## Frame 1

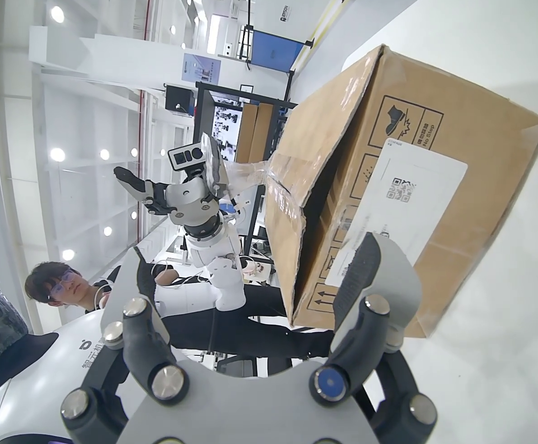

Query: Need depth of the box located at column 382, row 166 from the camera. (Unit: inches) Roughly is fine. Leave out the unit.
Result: 7
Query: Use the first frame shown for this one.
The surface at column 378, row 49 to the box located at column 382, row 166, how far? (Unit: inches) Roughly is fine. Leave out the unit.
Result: 3
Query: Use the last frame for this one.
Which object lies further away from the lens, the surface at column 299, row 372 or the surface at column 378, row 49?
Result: surface at column 378, row 49
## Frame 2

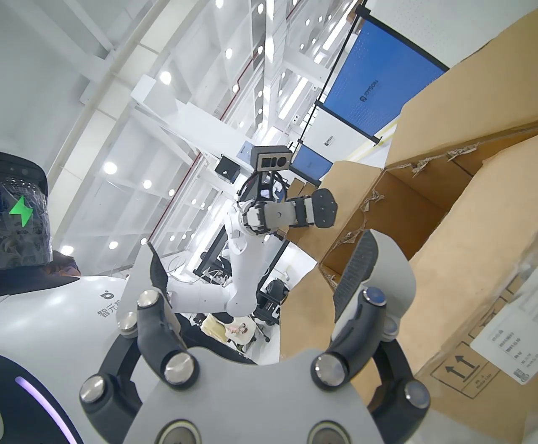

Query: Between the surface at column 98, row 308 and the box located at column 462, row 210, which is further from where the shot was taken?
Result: surface at column 98, row 308
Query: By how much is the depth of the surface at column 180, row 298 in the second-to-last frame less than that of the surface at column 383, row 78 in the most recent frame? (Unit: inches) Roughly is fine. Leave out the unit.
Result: 57
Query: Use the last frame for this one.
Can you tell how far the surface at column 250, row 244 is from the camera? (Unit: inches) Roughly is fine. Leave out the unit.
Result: 18
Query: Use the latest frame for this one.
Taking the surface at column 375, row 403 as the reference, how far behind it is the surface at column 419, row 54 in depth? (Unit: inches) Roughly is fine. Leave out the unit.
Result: 61
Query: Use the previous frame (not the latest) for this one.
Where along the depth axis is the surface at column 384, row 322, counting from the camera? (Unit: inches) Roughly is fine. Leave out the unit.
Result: 3
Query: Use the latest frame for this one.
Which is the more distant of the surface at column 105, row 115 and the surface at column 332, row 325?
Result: surface at column 105, row 115
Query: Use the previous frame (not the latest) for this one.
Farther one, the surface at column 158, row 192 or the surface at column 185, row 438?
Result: surface at column 158, row 192
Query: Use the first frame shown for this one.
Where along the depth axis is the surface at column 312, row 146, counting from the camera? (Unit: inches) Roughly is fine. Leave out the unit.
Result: 9
